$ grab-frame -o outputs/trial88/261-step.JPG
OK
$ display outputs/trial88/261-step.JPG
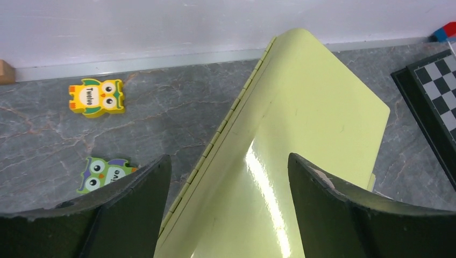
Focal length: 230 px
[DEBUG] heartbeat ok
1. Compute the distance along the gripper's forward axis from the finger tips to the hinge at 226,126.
4.7 centimeters
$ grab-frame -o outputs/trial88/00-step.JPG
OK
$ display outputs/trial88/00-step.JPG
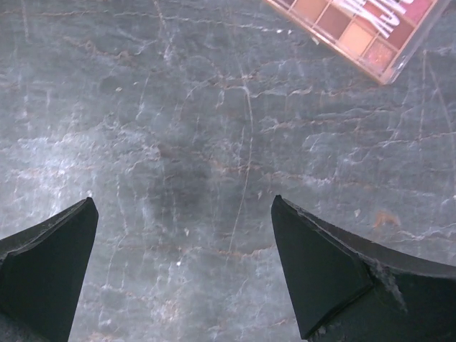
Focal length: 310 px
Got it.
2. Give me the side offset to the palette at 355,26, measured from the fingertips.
Right: 11.2 centimeters
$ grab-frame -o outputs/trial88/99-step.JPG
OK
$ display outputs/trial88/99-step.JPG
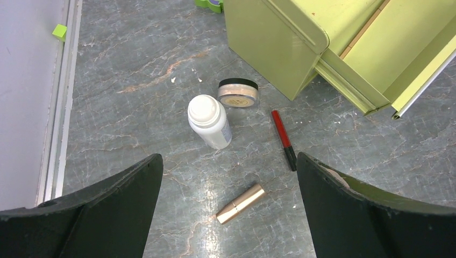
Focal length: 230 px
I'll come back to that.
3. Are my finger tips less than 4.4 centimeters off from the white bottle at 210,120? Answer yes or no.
No
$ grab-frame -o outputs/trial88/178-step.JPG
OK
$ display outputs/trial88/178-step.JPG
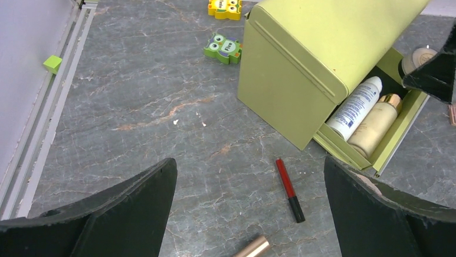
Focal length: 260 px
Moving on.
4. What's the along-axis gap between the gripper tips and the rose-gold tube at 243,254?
0.7 centimeters
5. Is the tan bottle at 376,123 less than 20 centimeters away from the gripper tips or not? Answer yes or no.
No
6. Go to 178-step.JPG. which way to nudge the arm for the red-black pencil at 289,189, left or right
Right
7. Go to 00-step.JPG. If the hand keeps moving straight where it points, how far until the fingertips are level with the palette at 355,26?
12.0 centimeters
